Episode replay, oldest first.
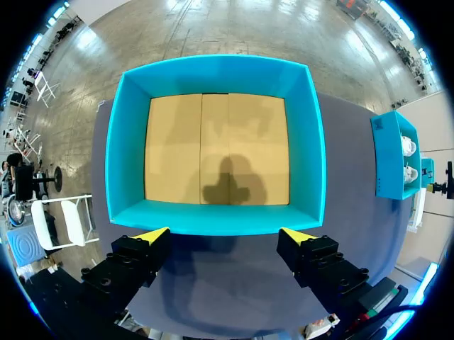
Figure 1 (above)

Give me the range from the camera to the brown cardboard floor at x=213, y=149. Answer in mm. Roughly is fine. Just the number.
338
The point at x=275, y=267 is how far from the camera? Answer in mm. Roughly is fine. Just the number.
343
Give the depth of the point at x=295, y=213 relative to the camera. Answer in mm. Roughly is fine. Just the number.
262
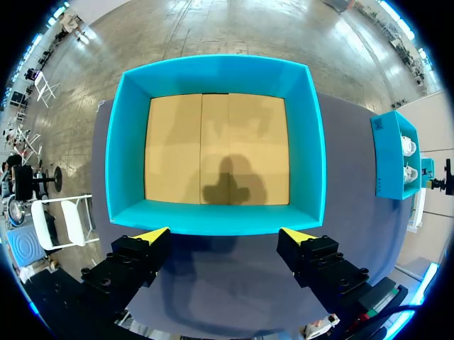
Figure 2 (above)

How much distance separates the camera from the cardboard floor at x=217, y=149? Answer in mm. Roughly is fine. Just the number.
338
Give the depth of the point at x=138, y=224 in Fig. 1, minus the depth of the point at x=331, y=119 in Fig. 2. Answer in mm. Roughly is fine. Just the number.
-143
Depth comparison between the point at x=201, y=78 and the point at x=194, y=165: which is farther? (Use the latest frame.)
point at x=194, y=165
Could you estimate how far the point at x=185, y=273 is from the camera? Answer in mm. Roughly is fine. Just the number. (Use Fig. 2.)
341
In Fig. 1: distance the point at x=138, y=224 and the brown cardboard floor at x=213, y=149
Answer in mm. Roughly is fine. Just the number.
224
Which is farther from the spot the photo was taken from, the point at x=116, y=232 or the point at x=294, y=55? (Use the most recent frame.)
point at x=294, y=55
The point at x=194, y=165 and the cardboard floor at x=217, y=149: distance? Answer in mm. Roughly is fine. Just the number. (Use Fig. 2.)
64
